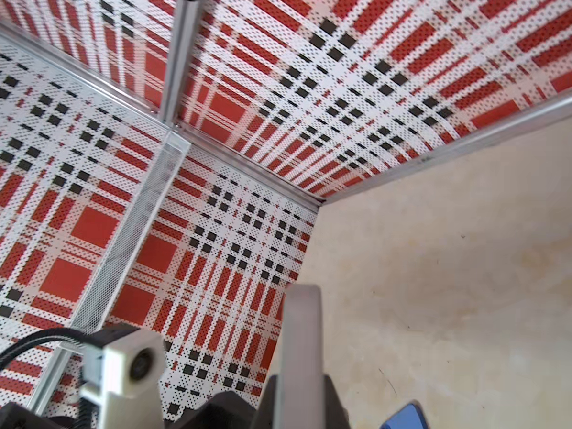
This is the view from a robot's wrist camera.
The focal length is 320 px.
- farthest of the point at (409, 266) and the point at (229, 158): The point at (229, 158)
- lens-to-point at (294, 41) distance: 488 mm
- the point at (349, 347) distance from lens: 543 mm
- measured depth of the point at (111, 213): 737 mm
- the point at (243, 352) camera depth: 815 mm
- the point at (124, 169) depth: 763 mm
- the point at (294, 41) ↔ the point at (111, 213) distance: 538 mm
